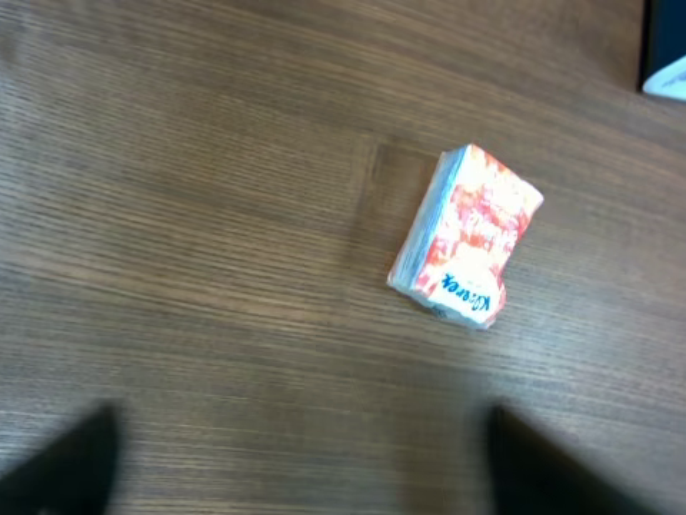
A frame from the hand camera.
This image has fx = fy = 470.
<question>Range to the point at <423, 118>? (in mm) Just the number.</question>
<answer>244</answer>
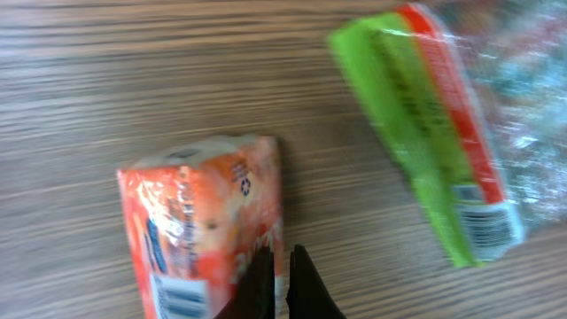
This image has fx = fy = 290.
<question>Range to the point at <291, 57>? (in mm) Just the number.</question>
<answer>116</answer>
